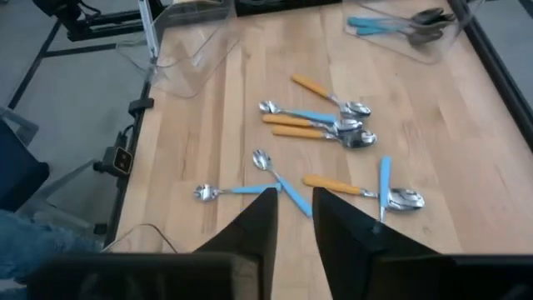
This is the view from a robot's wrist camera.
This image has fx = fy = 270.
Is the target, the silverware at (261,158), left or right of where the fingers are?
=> left
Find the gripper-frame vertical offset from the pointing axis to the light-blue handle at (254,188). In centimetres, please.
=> 17 cm down
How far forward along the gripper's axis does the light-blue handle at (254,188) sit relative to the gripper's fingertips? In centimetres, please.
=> 33 cm
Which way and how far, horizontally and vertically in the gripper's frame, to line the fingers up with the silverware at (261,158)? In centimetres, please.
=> 2 cm left, 13 cm down
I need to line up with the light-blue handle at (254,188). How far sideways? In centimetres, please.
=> 3 cm left
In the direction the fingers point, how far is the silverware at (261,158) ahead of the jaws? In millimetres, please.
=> 368 mm
